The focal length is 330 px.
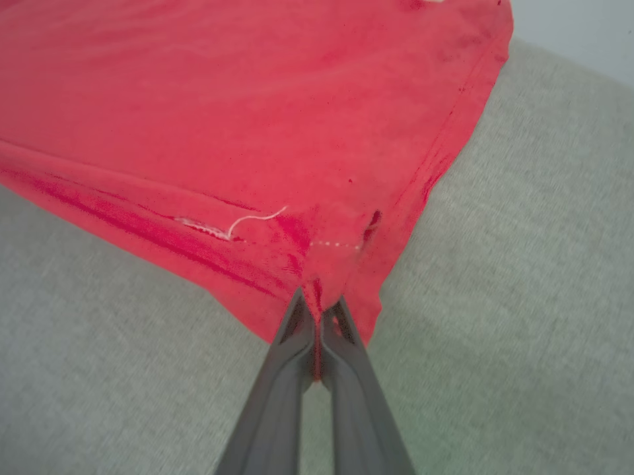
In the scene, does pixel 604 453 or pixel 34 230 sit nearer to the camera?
pixel 604 453

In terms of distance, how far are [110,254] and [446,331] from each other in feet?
0.588

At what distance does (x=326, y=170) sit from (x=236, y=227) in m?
0.055

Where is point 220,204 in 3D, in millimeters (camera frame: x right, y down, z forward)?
(-50, -17, 167)

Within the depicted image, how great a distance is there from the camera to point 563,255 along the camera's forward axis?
6.68 inches

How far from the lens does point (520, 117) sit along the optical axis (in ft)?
0.677

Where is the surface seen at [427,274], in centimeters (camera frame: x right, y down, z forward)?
(5.6, 1.9, 16.6)

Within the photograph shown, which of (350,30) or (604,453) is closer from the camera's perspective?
(604,453)

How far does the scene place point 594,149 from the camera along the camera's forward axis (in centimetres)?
19.9

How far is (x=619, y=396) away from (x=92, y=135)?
31.0 cm

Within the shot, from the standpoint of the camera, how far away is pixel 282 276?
0.153 m

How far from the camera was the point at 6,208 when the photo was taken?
0.633 ft

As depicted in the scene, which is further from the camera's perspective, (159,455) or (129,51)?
(129,51)

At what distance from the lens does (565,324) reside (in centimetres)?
15.8

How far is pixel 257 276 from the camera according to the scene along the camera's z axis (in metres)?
0.157

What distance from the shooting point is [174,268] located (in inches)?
6.54

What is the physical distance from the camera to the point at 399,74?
0.192 meters

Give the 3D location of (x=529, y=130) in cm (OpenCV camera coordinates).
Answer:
(13.3, -6.7, 20.2)

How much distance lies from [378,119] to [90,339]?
7.61 inches

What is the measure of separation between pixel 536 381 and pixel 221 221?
168 millimetres

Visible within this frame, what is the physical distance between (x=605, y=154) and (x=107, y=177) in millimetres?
295
